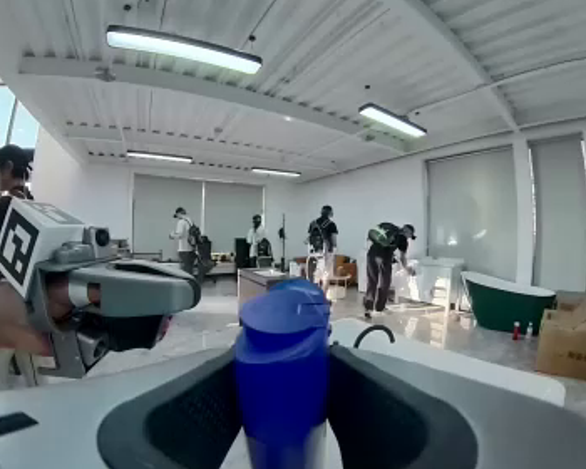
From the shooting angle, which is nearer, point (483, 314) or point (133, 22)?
point (133, 22)

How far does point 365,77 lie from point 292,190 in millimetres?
3426

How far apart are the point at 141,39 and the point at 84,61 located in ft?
3.848

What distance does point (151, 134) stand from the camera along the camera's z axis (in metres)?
3.842

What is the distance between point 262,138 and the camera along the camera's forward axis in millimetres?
4310

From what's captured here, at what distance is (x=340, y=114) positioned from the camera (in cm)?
335.6

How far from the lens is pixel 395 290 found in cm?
425.0

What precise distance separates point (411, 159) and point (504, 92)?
221.3 centimetres

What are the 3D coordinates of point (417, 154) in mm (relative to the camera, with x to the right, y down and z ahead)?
(2343, -1475, 4330)

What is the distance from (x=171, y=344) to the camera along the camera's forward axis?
250.2 cm

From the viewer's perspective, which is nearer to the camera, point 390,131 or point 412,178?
point 390,131

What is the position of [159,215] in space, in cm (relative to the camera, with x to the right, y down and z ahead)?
(-281.4, -39.1, 495.4)

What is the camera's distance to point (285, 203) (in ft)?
18.521

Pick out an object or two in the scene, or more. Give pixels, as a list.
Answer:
- bottle (285, 414)

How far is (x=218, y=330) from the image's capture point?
9.722 ft

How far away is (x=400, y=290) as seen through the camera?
163.74 inches

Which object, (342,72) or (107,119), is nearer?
(342,72)

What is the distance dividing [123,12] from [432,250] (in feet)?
17.194
